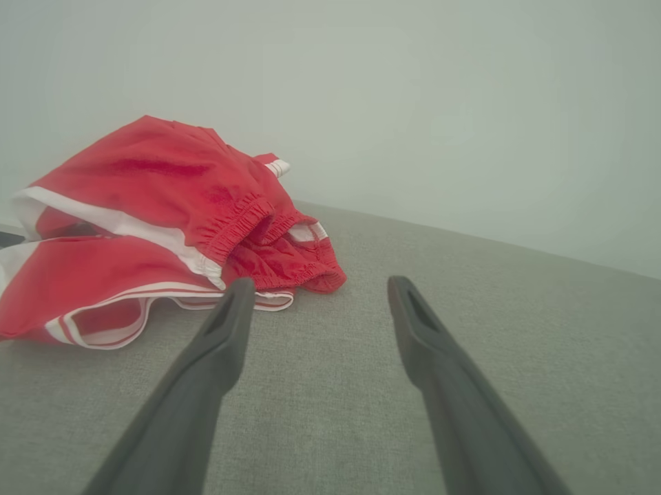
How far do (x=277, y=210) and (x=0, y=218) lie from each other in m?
0.872

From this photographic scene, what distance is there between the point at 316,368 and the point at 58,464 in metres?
0.160

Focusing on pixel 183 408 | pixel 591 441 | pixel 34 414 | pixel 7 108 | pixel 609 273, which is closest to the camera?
pixel 183 408

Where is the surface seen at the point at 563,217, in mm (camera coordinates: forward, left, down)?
(708, -489, -63)

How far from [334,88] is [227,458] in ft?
1.932

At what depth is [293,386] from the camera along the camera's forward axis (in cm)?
23.1

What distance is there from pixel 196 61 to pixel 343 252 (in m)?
0.458

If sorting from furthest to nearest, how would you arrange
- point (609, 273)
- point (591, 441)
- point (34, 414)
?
1. point (609, 273)
2. point (591, 441)
3. point (34, 414)

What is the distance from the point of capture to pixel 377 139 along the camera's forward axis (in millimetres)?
650

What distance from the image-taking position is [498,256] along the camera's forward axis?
487 mm

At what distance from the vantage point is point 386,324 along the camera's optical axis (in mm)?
301

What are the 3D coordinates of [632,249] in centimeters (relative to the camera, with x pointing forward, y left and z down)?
(73.4, -66.9, 0.5)

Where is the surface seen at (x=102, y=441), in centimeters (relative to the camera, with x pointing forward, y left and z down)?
(18.1, 12.9, 11.0)

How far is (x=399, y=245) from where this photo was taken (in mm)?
441

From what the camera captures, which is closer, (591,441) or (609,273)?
(591,441)

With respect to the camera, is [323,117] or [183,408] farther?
[323,117]

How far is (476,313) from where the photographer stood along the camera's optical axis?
34.5cm

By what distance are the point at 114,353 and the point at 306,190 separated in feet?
1.719

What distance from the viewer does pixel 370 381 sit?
0.248 m

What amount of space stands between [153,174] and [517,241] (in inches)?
28.46

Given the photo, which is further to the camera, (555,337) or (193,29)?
(193,29)

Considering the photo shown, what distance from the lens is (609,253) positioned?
2.426 feet

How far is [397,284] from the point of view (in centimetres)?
9.8
